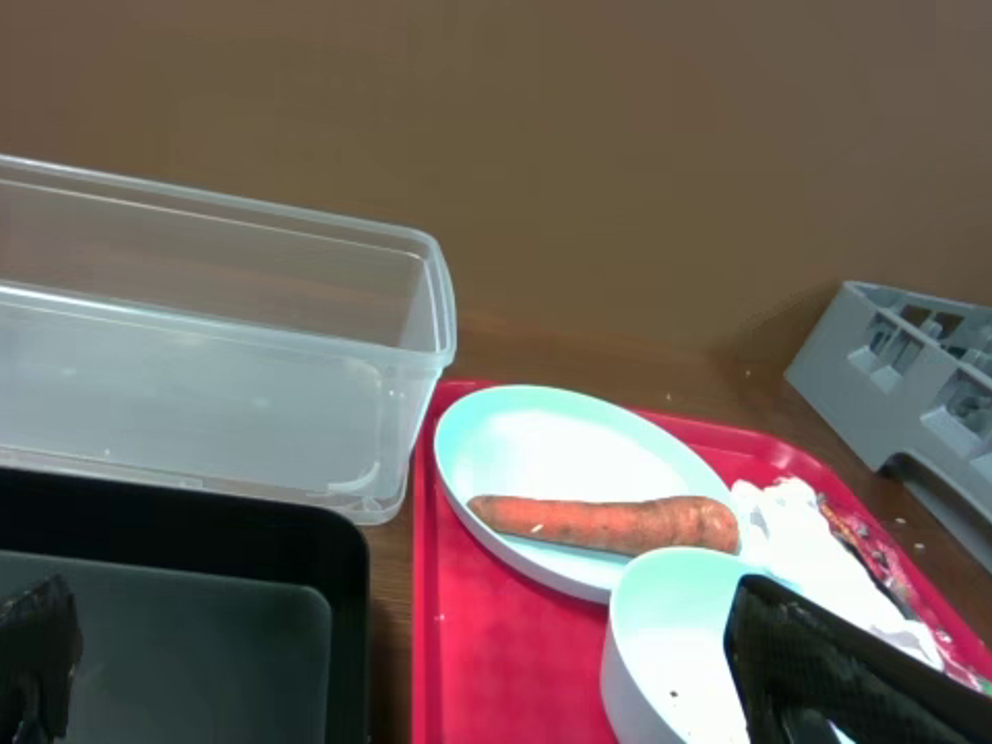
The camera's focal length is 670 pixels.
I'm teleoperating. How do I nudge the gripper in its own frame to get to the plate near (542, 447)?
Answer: right: 0.088 m; down: 0.165 m; forward: 0.304 m
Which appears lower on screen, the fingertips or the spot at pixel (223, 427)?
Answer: the fingertips
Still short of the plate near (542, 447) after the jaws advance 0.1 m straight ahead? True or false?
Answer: true
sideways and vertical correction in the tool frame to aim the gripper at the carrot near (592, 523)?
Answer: right: 0.096 m; down: 0.153 m
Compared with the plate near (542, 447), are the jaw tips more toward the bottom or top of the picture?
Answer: bottom
